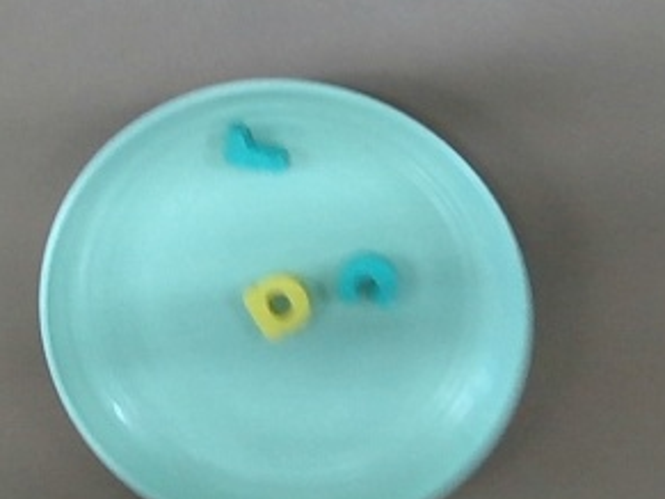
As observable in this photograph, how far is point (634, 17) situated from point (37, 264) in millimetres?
266

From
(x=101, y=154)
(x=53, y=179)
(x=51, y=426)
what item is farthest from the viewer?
(x=51, y=426)

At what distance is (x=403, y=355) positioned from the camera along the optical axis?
37.6 centimetres

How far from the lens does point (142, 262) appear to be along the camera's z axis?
0.366 meters

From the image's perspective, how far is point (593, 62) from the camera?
35.1cm

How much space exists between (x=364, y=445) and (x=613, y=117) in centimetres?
17.2

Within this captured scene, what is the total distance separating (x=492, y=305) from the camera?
36.1cm

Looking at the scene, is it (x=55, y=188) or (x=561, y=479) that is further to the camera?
(x=561, y=479)

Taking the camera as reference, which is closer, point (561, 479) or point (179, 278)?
point (179, 278)

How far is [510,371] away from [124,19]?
211 millimetres

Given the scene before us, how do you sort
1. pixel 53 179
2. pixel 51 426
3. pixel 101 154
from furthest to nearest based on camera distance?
pixel 51 426 > pixel 53 179 > pixel 101 154

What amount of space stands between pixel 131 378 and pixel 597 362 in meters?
0.200

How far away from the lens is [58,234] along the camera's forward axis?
13.81 inches

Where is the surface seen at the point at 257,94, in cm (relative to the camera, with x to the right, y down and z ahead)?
(-2.9, -5.9, 33.8)

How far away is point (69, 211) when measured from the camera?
34.9 cm

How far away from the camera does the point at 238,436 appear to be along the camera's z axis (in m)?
0.389

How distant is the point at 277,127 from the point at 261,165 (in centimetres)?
1.7

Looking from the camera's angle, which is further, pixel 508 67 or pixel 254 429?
pixel 254 429

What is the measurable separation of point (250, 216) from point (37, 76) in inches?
4.12

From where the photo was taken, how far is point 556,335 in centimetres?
38.3

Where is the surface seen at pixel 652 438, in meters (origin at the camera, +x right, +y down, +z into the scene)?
(0.140, 0.082, 0.395)

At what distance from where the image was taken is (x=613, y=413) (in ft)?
1.287

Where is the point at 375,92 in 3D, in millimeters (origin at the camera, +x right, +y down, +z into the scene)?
(17, -63, 357)
